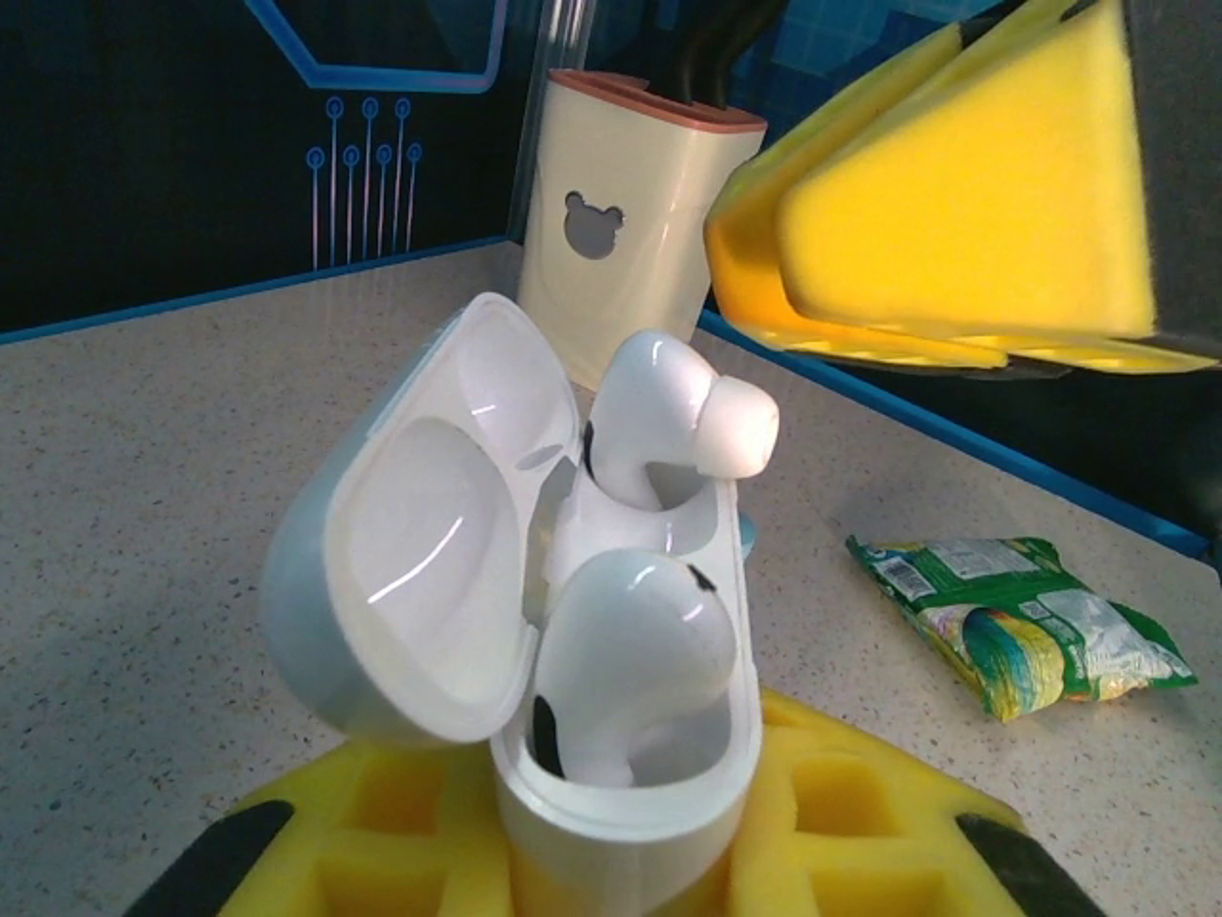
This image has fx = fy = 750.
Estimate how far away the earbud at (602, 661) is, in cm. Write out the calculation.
Actual span ~ 1.4 cm
Edge pixels: (543, 638), (710, 704)
Span in the image = sqrt((710 - 543)**2 + (704 - 638)**2) = 180 px
Depth = focal length * actual span / span in the image = 750 * 1.4 / 180 = 5.8 cm
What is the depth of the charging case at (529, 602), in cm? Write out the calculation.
Actual span ~ 4.0 cm
Edge pixels: (338, 447), (748, 781)
Span in the image = sqrt((748 - 338)**2 + (781 - 447)**2) = 529 px
Depth = focal length * actual span / span in the image = 750 * 4.0 / 529 = 5.7 cm
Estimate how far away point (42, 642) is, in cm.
28.7
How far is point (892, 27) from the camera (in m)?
0.61
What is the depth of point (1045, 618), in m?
0.40
